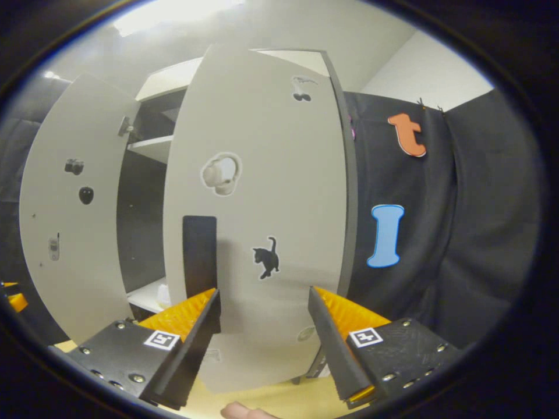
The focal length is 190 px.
The scene depth at point <399, 238> is 27.8 in.
In this photo, of point <390, 203> and point <126, 109>, the one closer to the camera is point <126, 109>.
In the real scene, point <136, 142> and point <398, 244> are separated by 41.0 in, point to point.
The distance of point <126, 109> from point <399, 238> is about 43.2 in.
Comparing point <398, 244> with point <136, 142>, the nearer to the camera is point <136, 142>.
The z-distance from the camera to point <191, 210> is 6.7 in.
The depth of point <175, 176> is 6.6 in.
